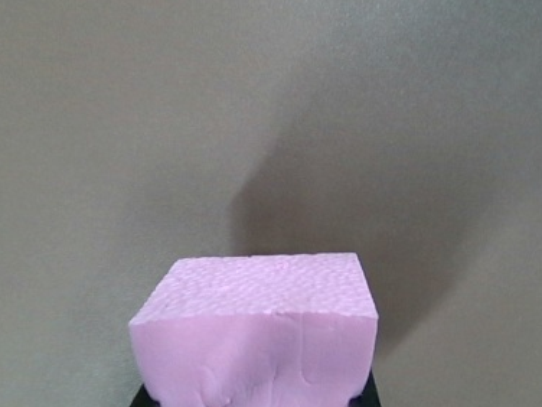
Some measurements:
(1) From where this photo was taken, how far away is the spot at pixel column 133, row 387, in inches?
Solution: The spot at pixel column 133, row 387 sits about 9.3 inches away.
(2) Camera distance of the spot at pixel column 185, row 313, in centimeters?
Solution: 13.2 centimeters, roughly.
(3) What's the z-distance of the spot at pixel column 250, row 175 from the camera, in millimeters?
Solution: I'd say 211 millimeters.
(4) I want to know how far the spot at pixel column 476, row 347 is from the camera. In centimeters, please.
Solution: The camera is 21.2 centimeters from the spot at pixel column 476, row 347.
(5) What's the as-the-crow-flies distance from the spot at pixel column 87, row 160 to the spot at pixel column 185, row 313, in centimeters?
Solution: I get 10.9 centimeters.
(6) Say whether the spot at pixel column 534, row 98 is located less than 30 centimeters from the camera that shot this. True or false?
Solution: True.
